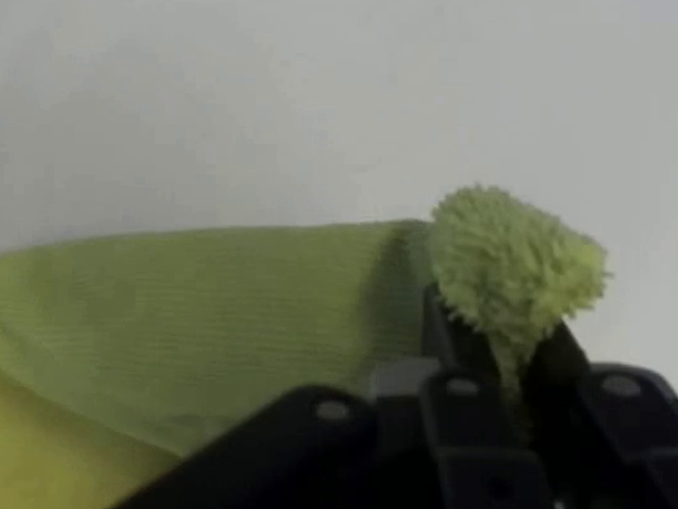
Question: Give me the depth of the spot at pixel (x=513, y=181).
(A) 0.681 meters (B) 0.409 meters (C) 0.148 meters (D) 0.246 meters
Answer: (B) 0.409 meters

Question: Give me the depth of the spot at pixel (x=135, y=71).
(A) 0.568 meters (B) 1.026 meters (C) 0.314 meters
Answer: (C) 0.314 meters

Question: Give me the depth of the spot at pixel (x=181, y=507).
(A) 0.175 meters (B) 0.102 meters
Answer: (B) 0.102 meters

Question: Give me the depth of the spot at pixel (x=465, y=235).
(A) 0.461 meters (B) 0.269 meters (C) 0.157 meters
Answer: (C) 0.157 meters

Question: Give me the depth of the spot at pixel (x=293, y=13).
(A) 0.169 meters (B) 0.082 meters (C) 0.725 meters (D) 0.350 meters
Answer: (D) 0.350 meters

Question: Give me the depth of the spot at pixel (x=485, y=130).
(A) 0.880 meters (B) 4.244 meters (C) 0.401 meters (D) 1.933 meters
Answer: (C) 0.401 meters

